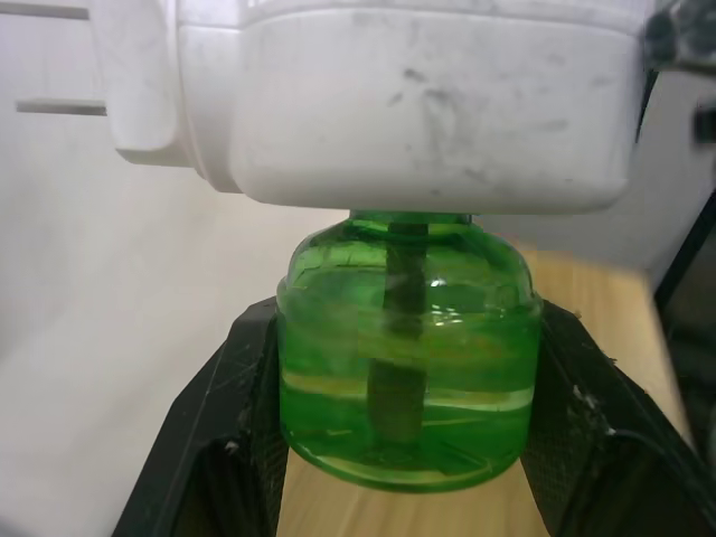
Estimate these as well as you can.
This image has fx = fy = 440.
viewer distance to the surface at x=587, y=369: 6.5cm
the surface at x=295, y=337 depth from viewpoint: 6.8cm
depth to the surface at x=502, y=188: 5.5cm
line length the surface at x=289, y=293 to the surface at x=295, y=337: 0.7cm
the surface at x=276, y=512 depth (from camera): 6.9cm
the surface at x=250, y=507 camera depth: 6.2cm
measured distance the surface at x=587, y=369 to the surface at x=276, y=512: 5.3cm
depth reading for the surface at x=380, y=233: 6.5cm
